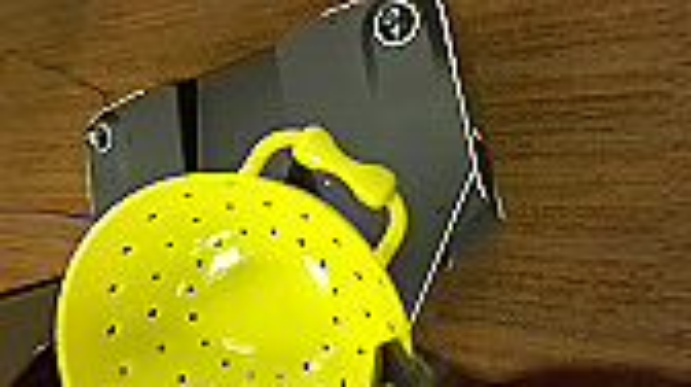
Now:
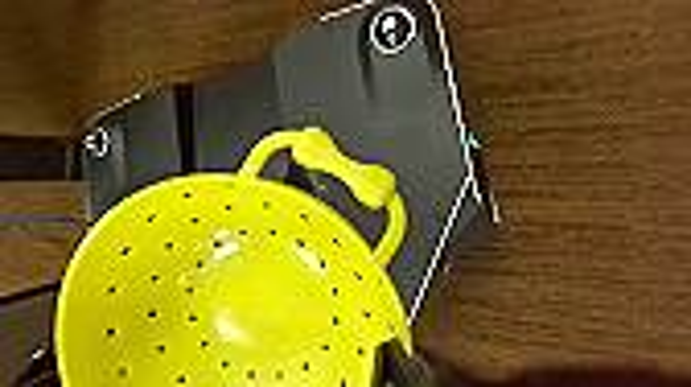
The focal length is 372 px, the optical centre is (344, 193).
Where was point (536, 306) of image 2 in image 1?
[544, 302]
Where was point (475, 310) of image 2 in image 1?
[479, 306]
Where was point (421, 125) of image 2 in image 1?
[425, 120]
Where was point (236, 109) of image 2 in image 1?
[240, 105]
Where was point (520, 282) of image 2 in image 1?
[527, 276]
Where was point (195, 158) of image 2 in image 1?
[197, 156]
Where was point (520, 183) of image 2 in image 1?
[526, 173]
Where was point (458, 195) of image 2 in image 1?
[462, 190]
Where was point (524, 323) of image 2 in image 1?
[530, 320]
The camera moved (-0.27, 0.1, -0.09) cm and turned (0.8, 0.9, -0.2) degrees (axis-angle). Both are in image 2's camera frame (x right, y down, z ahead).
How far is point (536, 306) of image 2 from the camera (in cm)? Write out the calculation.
Same point in image 1: (544, 302)
Lens distortion: small
Without the rotation = (544, 302) rotated by (-0.8, -0.9, 0.2) degrees = (537, 307)
Parallax in x = 537 - 536 = 1 px, too small to triangulate
Depth ≈ 59.3 cm
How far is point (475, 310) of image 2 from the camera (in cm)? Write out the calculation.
Same point in image 1: (479, 306)
Lens distortion: small
Without the rotation = (479, 306) rotated by (-0.8, -0.9, 0.2) degrees = (473, 312)
Parallax in x = 473 - 475 = -2 px, too small to triangulate
Depth ≈ 65.4 cm
